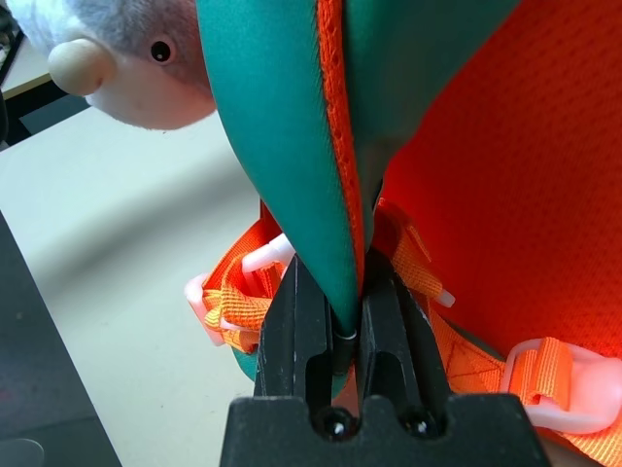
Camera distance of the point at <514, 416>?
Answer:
Roughly 2.5 inches from the viewpoint.
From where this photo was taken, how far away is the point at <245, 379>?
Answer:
The depth is 8.5 inches.
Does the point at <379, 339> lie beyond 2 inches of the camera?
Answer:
yes
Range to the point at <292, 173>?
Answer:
The camera is 3.2 inches from the point at <292, 173>.
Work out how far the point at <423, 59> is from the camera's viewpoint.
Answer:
I'd say 2.9 inches.
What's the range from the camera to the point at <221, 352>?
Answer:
I'd estimate 9.2 inches.
